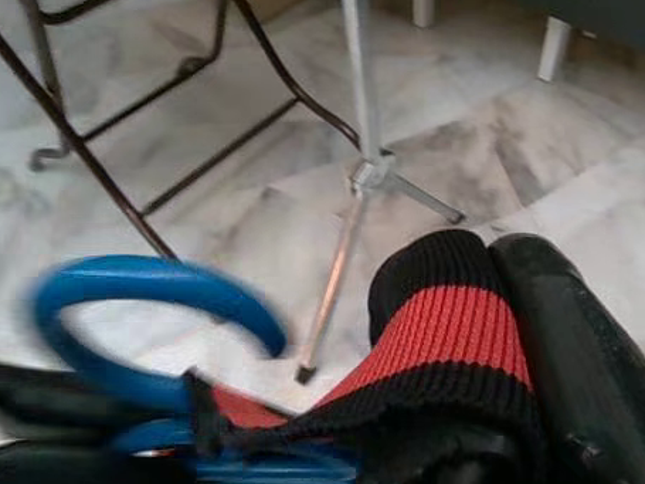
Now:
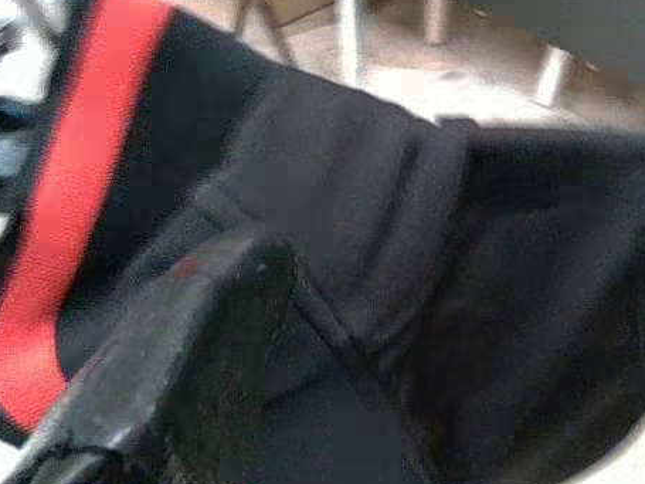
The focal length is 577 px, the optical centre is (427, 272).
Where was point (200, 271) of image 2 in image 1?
moved
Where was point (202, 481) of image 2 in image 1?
on the gripper
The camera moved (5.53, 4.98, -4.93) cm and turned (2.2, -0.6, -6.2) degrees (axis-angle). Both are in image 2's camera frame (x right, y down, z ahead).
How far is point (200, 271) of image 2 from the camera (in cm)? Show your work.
In image 1: it moved, so can't triangulate
Depth ≈ 7.5 cm
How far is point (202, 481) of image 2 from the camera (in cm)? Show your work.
In image 1: it moves with the camera, so can't triangulate
Depth ≈ 6.7 cm
